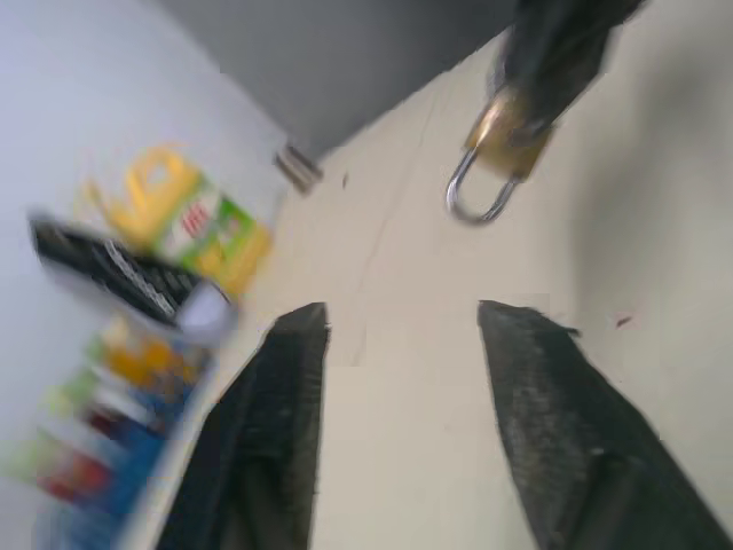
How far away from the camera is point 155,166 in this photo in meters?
0.584

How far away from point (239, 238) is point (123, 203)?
0.149 meters

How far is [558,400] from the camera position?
0.215ft

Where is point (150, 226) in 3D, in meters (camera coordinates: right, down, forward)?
(-0.264, -0.062, 0.549)

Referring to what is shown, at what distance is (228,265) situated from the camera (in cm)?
59.6

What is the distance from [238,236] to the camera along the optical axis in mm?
612

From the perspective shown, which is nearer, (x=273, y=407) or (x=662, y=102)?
(x=273, y=407)

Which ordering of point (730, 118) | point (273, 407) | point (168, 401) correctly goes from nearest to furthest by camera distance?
point (273, 407) < point (730, 118) < point (168, 401)

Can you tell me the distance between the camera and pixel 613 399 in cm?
6.3

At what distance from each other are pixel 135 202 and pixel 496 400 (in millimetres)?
578

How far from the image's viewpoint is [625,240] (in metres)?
0.216

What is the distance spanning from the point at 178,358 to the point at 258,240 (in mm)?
191

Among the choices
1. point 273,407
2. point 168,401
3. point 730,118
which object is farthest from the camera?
point 168,401

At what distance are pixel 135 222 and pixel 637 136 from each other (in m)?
0.525

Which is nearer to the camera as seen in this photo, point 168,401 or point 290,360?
point 290,360

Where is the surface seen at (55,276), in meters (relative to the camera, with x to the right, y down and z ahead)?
(-0.377, -0.001, 0.541)

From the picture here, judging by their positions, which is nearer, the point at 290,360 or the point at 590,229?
the point at 290,360

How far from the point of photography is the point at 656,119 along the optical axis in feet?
0.820

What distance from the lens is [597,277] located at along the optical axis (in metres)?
0.214

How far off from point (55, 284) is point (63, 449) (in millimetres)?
194

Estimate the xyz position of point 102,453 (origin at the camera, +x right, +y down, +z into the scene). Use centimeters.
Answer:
(-29.3, 19.6, 49.5)

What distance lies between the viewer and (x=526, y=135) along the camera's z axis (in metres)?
0.142

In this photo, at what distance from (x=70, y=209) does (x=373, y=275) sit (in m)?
0.440
